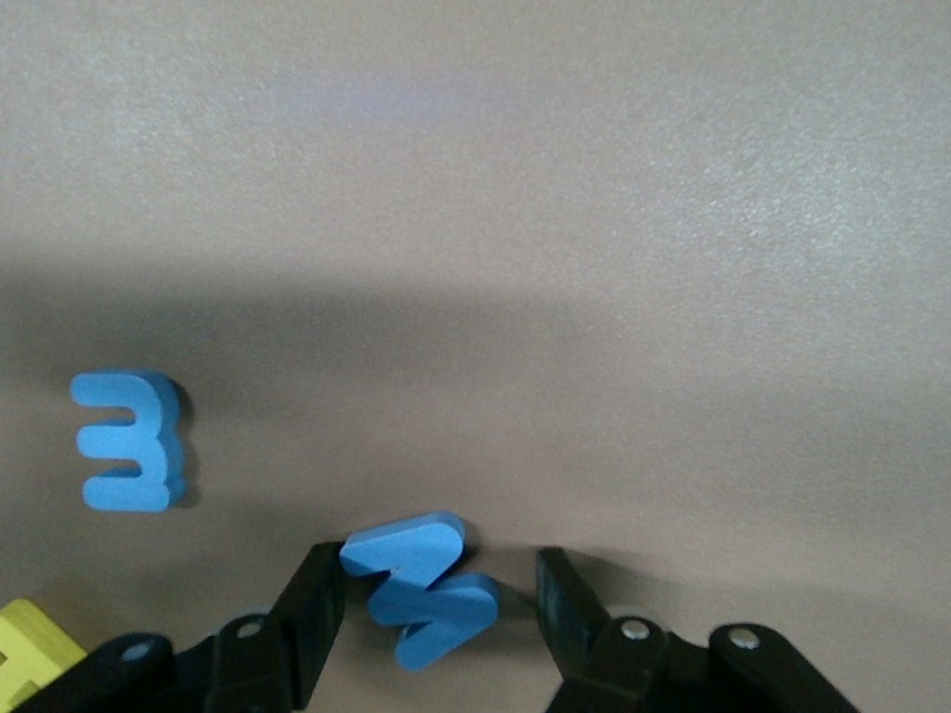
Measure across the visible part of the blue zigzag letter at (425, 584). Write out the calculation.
True size: about 3.5 cm
Edge pixels: (391, 524), (460, 644)
Size in the image = sqrt((460 - 391)^2 + (644 - 524)^2) = 138 px
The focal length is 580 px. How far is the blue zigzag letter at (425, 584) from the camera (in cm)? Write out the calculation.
Distance = focal length * true size / size in the image = 580 * 3.5 / 138 = 14.7 cm
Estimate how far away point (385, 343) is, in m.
0.14
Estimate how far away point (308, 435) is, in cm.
14.9
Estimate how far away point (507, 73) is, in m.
0.13
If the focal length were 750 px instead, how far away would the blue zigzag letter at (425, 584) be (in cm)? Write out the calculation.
Distance = focal length * true size / size in the image = 750 * 3.5 / 138 = 19.0 cm
